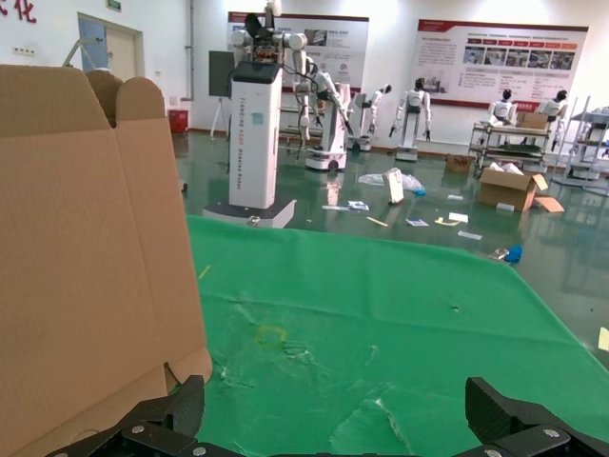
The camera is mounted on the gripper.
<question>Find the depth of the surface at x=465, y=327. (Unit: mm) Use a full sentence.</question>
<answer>From the lens, the surface at x=465, y=327 is about 517 millimetres away.</answer>
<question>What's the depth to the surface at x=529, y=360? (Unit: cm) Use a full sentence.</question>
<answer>The distance from the camera to the surface at x=529, y=360 is 45.9 centimetres.</answer>
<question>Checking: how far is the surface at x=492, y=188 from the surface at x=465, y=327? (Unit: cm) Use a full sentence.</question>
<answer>The real-world distance between the surface at x=492, y=188 and the surface at x=465, y=327 is approximately 379.3 centimetres.</answer>
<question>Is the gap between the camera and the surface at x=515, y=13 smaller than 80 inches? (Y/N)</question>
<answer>N</answer>
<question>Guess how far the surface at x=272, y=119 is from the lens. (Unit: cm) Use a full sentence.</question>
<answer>The surface at x=272, y=119 sits 241.0 centimetres from the camera.</answer>
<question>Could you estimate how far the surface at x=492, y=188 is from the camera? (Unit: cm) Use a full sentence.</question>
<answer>The distance from the camera to the surface at x=492, y=188 is 385.3 centimetres.</answer>
